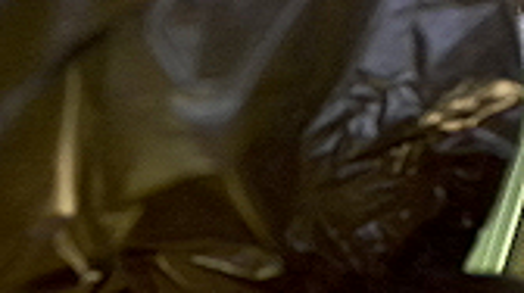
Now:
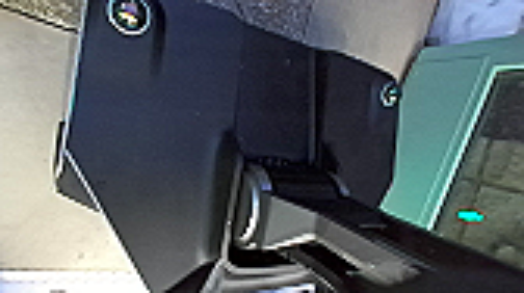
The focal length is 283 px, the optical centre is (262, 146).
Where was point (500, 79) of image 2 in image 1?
out of view
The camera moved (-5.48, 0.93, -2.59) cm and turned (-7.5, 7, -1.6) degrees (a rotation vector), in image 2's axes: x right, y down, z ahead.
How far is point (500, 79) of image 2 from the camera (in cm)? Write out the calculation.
Same point in image 1: out of view, so can't triangulate
Estimated depth ≈ 72.9 cm
